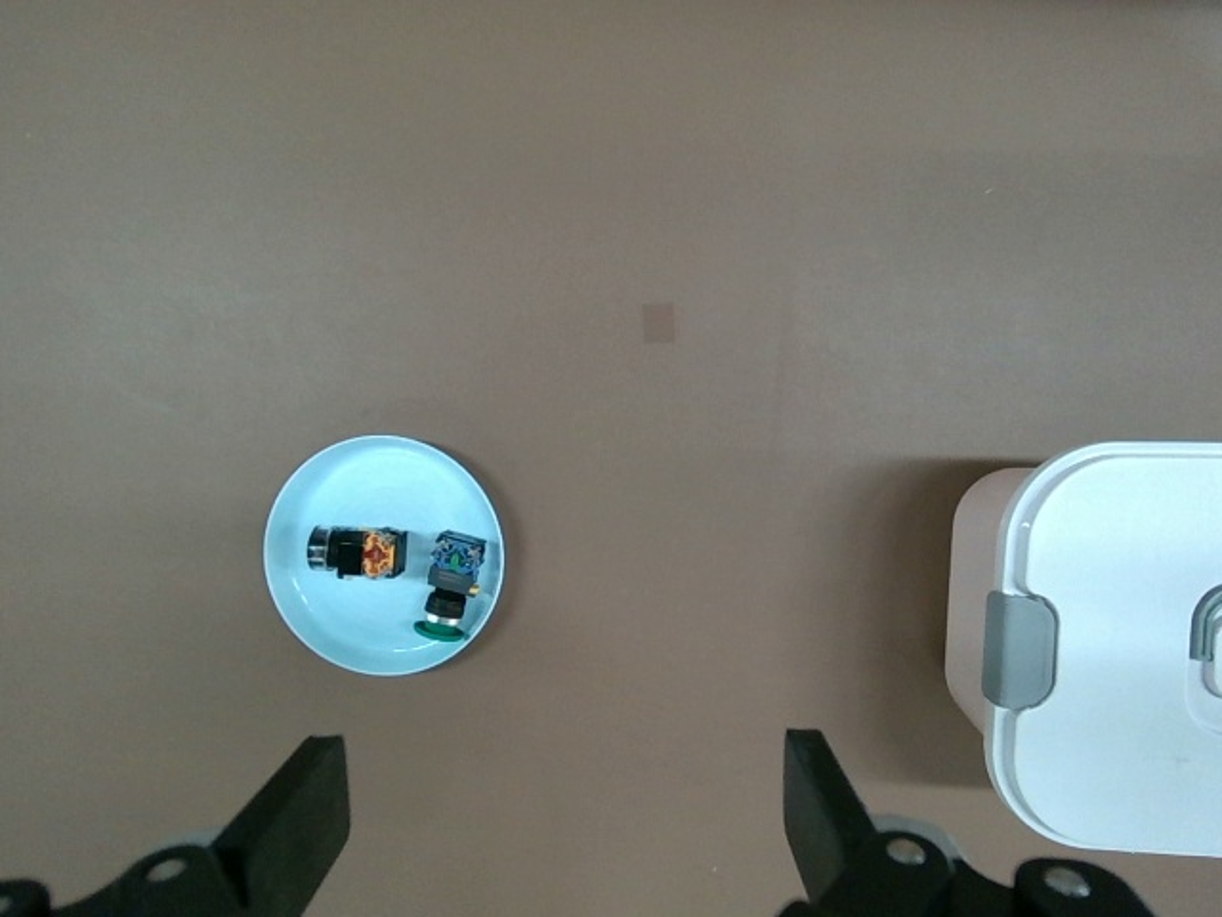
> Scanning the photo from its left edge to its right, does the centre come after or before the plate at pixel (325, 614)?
after
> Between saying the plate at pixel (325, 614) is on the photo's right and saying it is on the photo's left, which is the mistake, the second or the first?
the first
